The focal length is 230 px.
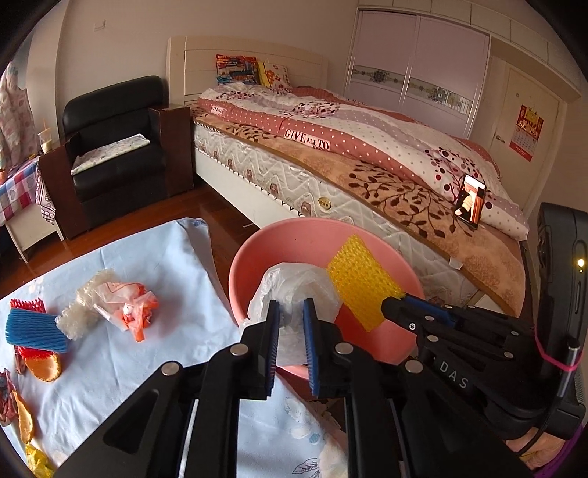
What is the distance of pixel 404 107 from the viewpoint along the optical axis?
6.780ft

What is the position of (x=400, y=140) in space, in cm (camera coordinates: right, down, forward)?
(31.4, -31.9, 55.2)

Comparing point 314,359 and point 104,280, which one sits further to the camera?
point 104,280

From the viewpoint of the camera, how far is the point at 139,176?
974mm

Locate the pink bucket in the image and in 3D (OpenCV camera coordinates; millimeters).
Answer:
[246,265], at (-53, 17, 255)

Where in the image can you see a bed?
[367,158]

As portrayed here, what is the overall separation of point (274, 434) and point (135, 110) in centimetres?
181.2

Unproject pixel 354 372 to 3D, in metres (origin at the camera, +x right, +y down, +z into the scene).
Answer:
(0.021, 0.041, 0.067)

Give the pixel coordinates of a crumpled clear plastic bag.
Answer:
[294, 291]

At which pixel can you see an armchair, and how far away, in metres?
(114, 147), 0.896 metres

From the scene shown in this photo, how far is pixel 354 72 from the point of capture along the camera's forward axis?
2268mm

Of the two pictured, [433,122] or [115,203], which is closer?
[115,203]

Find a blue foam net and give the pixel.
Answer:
(35, 331)

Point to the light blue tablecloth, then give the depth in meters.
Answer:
(165, 265), 0.262 meters

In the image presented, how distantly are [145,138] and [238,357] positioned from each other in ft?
4.74

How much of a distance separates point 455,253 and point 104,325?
0.60 metres

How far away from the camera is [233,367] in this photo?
68mm

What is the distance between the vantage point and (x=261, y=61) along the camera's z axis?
4.839ft

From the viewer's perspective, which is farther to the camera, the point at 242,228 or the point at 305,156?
the point at 242,228

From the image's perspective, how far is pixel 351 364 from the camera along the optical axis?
7.1 cm

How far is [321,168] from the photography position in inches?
23.20

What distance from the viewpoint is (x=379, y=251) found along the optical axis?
30.5cm

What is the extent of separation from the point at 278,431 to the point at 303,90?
217.1 centimetres
